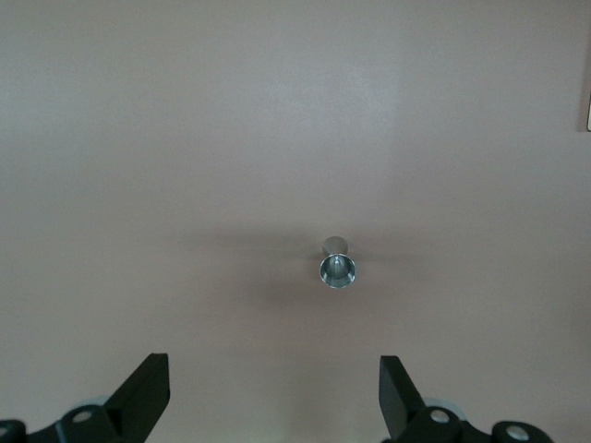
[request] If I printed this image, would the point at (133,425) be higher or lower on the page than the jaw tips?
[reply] lower
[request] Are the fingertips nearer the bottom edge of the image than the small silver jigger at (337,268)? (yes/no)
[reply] yes
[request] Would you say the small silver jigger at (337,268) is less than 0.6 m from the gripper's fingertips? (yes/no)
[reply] yes
